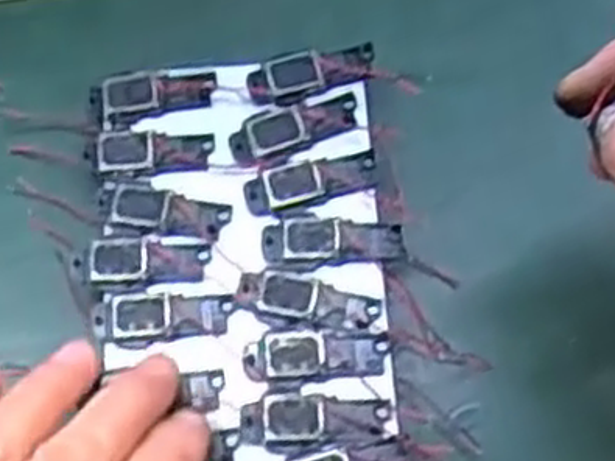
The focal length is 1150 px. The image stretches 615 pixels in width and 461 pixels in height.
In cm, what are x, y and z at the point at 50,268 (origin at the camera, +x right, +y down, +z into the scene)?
(-7.8, 1.2, 34.7)

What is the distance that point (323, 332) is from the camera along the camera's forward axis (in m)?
0.326

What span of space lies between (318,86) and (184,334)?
0.286ft

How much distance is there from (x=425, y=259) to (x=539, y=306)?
0.036 metres

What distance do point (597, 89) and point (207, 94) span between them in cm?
13.1

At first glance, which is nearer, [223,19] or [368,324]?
[368,324]

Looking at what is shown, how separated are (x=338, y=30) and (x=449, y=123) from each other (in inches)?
2.00

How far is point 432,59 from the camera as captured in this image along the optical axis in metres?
0.370

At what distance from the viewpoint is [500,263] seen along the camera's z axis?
35.1 cm

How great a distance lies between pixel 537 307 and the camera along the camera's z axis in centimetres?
34.6

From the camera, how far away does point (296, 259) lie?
0.332 metres

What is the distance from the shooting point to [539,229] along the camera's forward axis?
354 mm

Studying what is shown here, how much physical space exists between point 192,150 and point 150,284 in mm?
45

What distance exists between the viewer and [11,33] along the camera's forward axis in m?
0.378

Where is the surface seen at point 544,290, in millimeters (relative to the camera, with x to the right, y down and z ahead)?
(70, 18, 347)

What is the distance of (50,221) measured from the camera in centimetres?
35.1

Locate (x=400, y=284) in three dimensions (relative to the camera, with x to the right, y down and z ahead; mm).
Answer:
(28, 16, 346)

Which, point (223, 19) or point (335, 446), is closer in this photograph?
point (335, 446)

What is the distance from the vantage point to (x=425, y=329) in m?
0.343

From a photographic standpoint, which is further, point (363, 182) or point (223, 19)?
point (223, 19)

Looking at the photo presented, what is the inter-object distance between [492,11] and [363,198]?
8.5 centimetres
